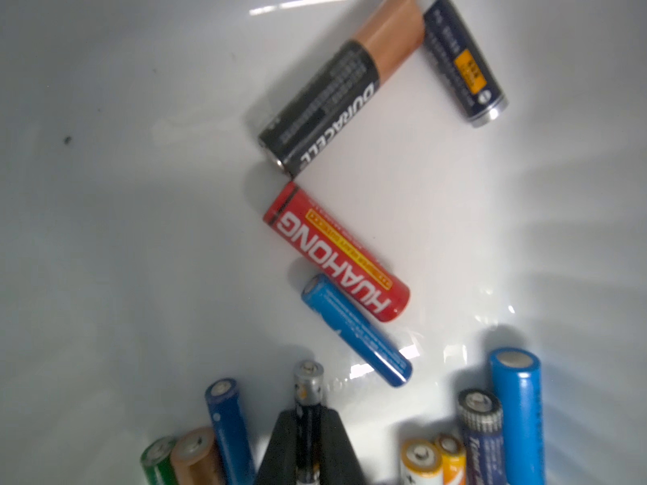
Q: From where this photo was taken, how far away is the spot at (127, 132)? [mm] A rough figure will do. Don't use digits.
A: Seventy-one millimetres
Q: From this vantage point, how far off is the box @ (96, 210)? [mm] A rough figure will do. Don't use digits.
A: Seventy-two millimetres
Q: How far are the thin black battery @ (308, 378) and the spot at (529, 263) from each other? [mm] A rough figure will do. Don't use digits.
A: Eighty-one millimetres
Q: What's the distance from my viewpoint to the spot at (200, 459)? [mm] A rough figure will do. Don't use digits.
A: Seventy-nine millimetres
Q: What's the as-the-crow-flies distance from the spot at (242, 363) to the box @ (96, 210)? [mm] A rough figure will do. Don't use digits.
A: Fifty-nine millimetres
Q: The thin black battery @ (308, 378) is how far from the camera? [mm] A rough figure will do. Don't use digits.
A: Eighty-three millimetres
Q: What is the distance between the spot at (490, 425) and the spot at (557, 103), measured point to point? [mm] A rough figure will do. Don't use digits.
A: Ninety-seven millimetres
